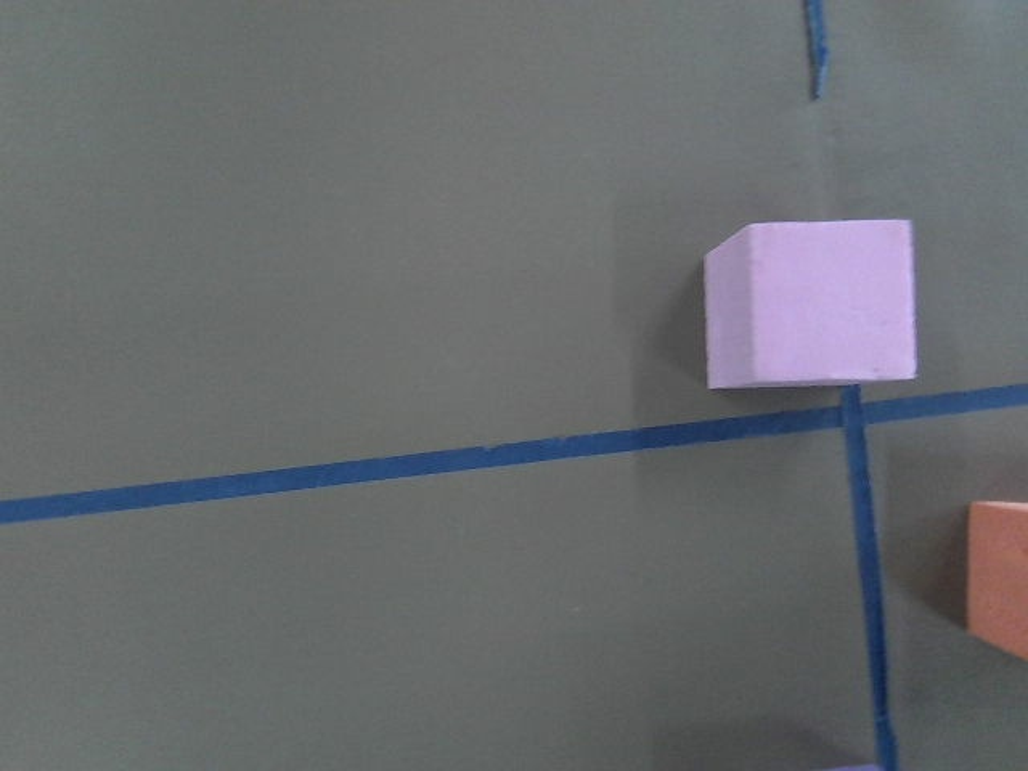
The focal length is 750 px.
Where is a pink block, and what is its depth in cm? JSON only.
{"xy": [808, 297], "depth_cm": 27.9}
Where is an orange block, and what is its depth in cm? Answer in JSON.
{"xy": [998, 538], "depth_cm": 32.0}
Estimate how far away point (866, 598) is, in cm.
33.5
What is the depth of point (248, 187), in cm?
33.2
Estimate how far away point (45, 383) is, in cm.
32.6
